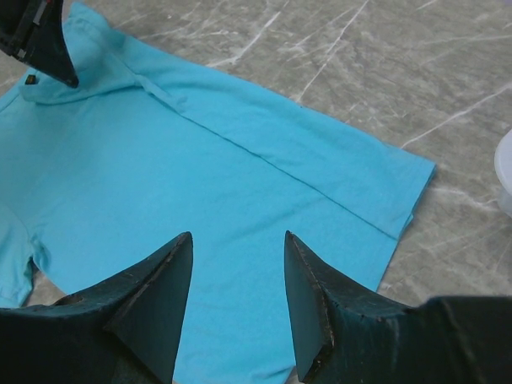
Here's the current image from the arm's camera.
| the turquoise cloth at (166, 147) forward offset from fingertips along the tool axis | 0.25 m |
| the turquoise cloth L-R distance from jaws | Left 0.10 m |
